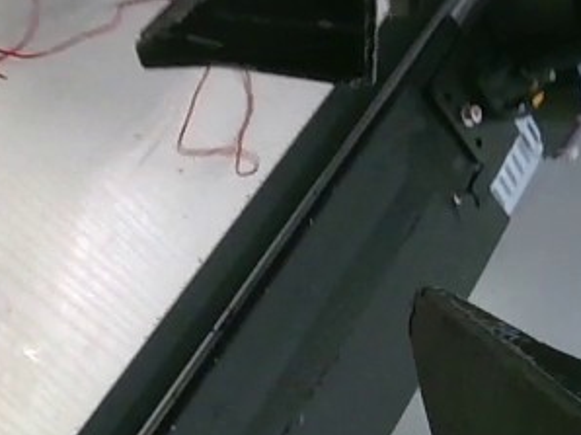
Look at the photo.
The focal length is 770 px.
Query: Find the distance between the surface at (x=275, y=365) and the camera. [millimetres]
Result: Looks like 414 millimetres.
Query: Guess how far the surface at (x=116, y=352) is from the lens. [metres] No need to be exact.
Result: About 0.36 metres.
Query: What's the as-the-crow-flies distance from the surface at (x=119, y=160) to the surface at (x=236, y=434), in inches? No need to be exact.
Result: Best guess: 6 inches.
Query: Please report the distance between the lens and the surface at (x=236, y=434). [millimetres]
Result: 397 millimetres from the camera.
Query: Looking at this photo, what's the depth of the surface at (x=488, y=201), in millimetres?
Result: The surface at (x=488, y=201) sits about 528 millimetres away.
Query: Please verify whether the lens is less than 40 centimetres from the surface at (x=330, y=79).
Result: yes
